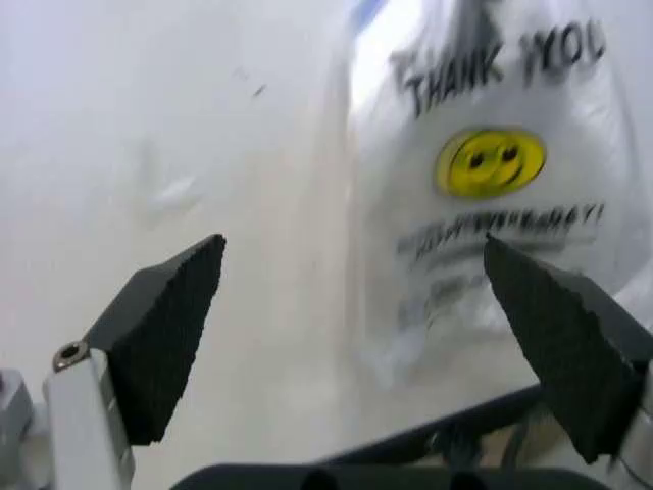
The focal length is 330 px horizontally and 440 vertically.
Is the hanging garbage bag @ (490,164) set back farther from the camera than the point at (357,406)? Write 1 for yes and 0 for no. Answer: 0
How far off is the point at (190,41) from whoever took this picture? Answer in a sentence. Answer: Looking through the camera, the point at (190,41) is about 31.2 centimetres away.
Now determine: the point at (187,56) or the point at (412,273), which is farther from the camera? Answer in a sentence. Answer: Ranking the point at (187,56) and the point at (412,273) by depth, the farther comes out as the point at (412,273).
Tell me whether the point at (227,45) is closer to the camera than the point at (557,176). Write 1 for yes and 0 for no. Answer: 1
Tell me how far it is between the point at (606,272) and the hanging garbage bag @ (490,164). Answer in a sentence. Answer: Measured point to point, the point at (606,272) and the hanging garbage bag @ (490,164) are 16.7 centimetres apart.
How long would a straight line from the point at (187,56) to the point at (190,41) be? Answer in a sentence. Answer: The Euclidean distance from the point at (187,56) to the point at (190,41) measures 1.1 centimetres.
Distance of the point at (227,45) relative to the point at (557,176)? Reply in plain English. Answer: Straight-line distance, the point at (557,176) to the point at (227,45): 37.8 centimetres.
